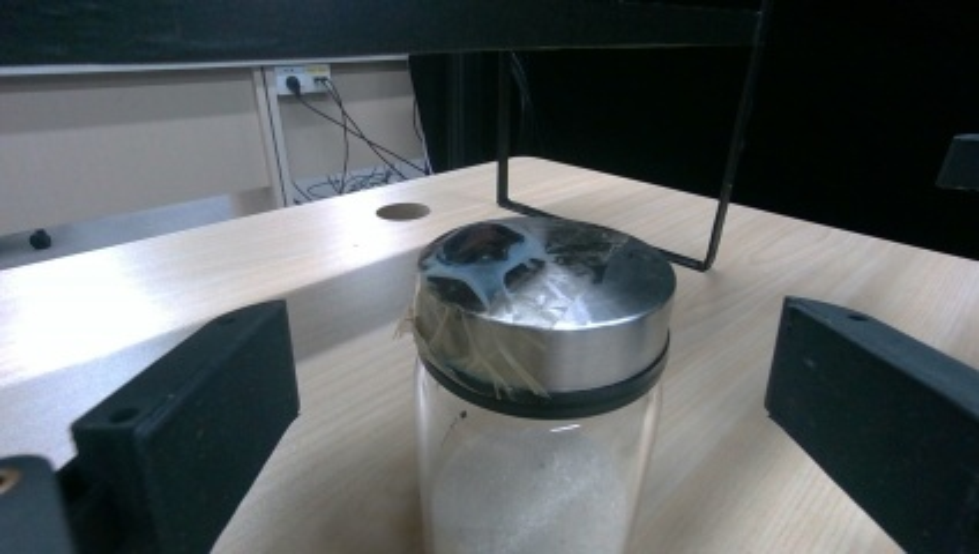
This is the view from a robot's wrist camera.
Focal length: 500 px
Please report the distance between the lens and the lid.
A: 37.8 cm
B: 9.4 cm
C: 18.8 cm
Answer:
B
Grasp planning: width of the lid?
A: 4.9 cm
B: 12.9 cm
C: 7.9 cm
D: 3.0 cm
Answer:
A
